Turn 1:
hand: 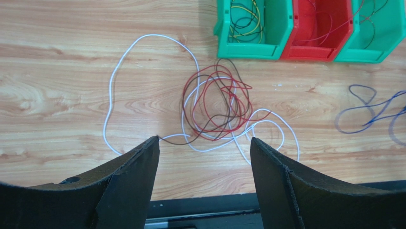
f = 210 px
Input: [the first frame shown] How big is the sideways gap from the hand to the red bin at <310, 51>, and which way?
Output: right by 198 millimeters
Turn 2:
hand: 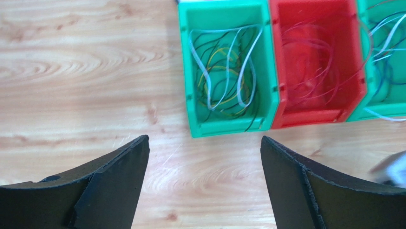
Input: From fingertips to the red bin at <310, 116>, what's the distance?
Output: 226 millimeters
